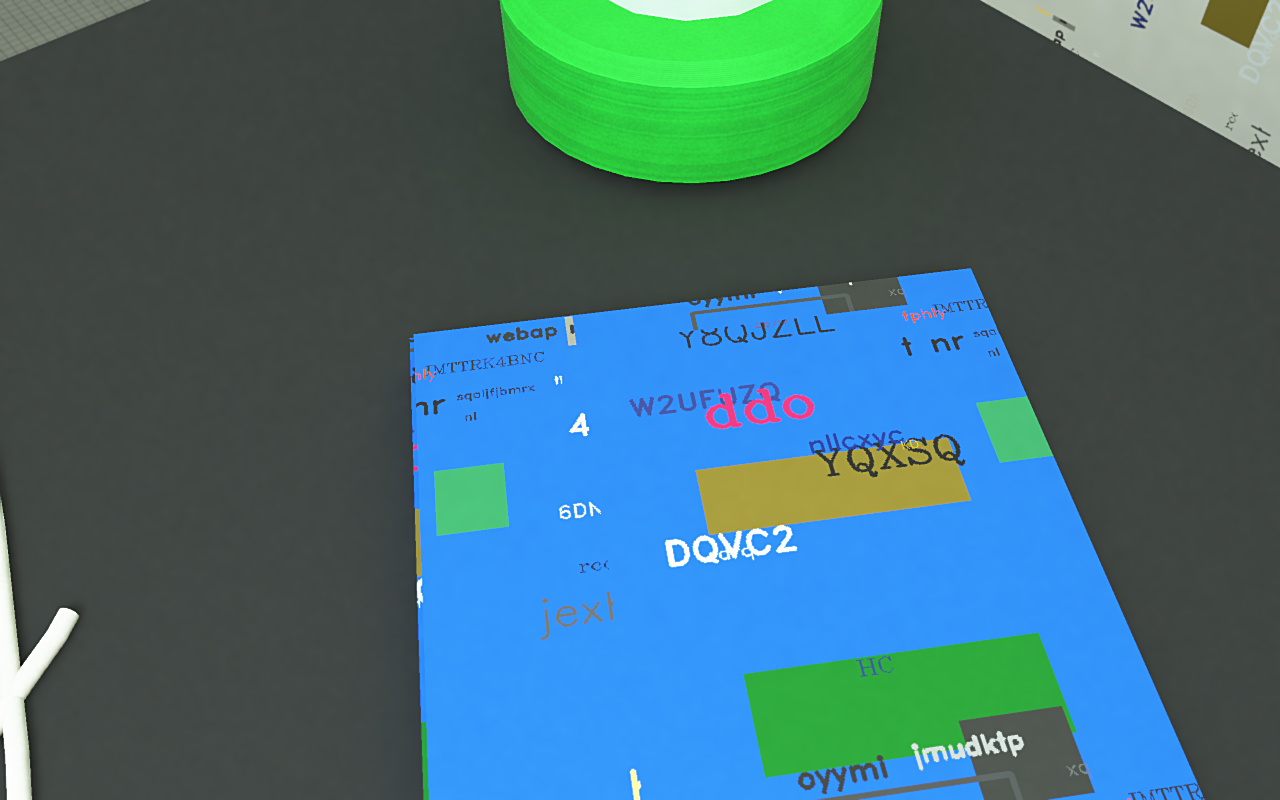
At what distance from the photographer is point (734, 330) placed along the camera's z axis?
25.1 centimetres

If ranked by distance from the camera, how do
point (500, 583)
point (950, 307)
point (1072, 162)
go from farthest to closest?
1. point (1072, 162)
2. point (950, 307)
3. point (500, 583)

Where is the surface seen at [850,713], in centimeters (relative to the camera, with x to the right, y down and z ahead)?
(3.4, 5.0, 19.8)

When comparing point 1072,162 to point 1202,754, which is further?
point 1072,162

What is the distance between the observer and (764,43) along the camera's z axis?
272mm

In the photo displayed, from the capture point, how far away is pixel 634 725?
0.198 meters

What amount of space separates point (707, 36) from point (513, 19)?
0.047 m

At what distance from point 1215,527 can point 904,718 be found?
0.079 meters

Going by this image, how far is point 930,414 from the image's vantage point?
236 millimetres

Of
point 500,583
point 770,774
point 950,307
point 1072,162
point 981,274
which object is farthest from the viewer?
point 1072,162

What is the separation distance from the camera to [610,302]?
272mm

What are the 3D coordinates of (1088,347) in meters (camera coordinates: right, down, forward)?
(0.095, -0.011, 0.260)

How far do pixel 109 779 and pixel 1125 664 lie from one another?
0.555 feet

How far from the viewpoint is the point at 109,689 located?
216 mm

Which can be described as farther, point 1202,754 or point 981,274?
point 981,274

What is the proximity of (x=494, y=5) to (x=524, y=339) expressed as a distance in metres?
0.137

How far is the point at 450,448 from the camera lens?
9.20 inches

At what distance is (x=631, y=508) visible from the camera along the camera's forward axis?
0.224 metres

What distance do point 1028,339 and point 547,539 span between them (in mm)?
114

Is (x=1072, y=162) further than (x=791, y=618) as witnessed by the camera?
Yes

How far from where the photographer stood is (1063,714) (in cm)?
19.7

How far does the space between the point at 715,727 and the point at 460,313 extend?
0.115 metres

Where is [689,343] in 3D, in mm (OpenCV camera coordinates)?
(10, -11, 249)
